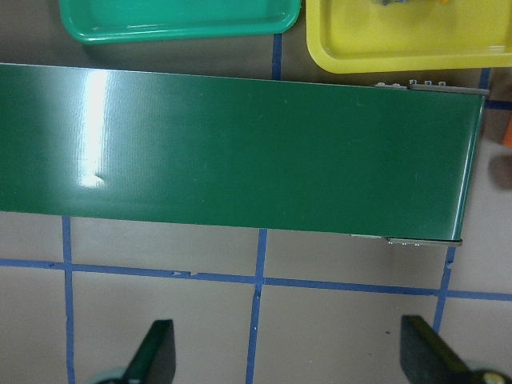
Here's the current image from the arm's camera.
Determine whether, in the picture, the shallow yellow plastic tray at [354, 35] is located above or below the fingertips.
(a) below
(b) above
b
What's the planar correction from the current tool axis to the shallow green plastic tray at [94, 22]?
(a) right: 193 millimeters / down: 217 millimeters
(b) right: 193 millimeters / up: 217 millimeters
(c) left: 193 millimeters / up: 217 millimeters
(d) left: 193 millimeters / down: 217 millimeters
c
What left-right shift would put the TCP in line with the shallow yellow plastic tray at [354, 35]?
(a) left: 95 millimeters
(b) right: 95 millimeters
b
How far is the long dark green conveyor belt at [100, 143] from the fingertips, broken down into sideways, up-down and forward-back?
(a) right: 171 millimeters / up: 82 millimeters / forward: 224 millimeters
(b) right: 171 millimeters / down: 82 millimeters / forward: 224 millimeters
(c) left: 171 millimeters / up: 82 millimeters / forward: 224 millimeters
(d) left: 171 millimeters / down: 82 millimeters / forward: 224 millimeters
c
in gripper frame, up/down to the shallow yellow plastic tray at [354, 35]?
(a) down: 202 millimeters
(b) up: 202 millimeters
b
